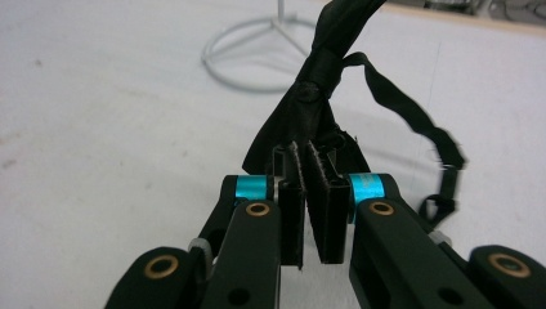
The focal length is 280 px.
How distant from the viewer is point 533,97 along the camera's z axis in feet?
0.73

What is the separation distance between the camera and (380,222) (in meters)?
0.07

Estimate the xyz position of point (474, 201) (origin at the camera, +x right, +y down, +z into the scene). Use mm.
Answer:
(121, 28, 166)

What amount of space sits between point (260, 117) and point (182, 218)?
9.6 cm

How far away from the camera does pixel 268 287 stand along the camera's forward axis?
0.05 m

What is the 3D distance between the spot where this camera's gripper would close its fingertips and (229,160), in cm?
9.0

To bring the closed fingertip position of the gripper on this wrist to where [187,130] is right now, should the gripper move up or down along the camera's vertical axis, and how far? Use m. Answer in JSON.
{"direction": "up", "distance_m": 0.025}

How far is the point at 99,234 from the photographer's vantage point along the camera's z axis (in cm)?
16.3

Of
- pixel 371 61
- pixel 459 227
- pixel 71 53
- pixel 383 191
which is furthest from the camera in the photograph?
pixel 71 53

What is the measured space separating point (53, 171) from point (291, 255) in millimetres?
195

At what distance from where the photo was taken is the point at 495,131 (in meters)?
0.20

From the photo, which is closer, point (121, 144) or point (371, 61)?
point (121, 144)

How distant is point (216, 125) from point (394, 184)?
0.519 ft

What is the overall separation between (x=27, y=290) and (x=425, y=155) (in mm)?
246

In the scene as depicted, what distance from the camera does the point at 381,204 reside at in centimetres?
7.2

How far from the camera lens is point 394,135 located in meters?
0.20

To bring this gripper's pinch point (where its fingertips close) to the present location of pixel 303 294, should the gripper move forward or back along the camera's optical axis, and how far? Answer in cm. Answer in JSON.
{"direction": "forward", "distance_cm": 2.6}

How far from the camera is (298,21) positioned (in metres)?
0.32

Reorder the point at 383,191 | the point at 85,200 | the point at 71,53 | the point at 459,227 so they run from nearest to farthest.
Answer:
1. the point at 383,191
2. the point at 459,227
3. the point at 85,200
4. the point at 71,53

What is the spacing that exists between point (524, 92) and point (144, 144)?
30.4cm

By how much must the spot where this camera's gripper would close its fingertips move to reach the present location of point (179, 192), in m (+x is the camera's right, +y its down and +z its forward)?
(-0.068, 0.018, 0.067)

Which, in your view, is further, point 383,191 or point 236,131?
point 236,131

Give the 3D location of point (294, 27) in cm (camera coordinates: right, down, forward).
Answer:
(2.4, -14.2, 31.3)

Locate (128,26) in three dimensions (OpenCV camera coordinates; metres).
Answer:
(-0.174, -0.154, 0.335)

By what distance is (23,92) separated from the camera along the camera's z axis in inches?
10.10

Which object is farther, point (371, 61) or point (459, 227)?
point (371, 61)

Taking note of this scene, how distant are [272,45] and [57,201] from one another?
0.23 meters
